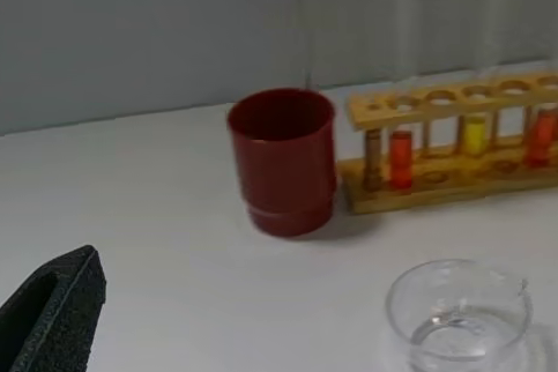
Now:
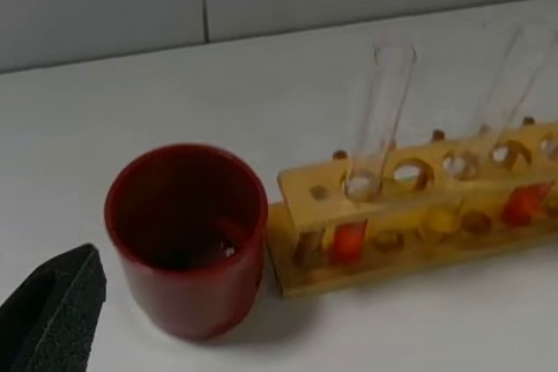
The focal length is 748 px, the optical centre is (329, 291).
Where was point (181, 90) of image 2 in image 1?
hidden
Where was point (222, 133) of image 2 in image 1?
hidden
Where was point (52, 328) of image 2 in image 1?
on the gripper
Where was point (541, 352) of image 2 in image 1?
out of view
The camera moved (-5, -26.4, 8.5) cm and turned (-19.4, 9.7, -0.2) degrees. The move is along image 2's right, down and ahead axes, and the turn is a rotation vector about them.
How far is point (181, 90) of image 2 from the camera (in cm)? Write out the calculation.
In image 1: hidden, so can't triangulate
Depth ≈ 52.5 cm
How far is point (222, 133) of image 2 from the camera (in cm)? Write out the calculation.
In image 1: hidden, so can't triangulate
Depth ≈ 51.1 cm
